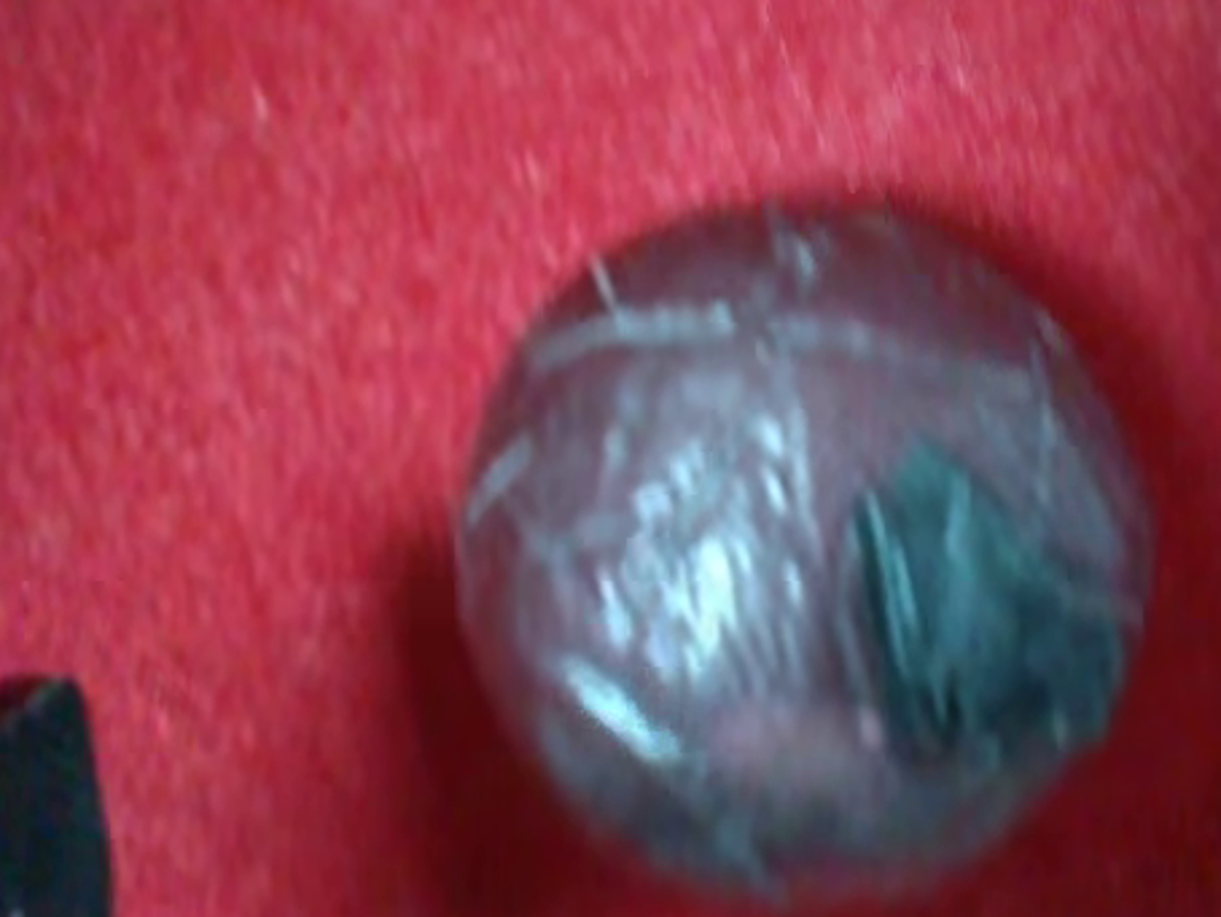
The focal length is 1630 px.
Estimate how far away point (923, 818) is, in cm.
13.1
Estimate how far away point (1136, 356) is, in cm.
18.0
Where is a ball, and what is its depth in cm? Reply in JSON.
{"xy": [805, 539], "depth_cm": 12.5}
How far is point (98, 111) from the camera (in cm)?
16.7
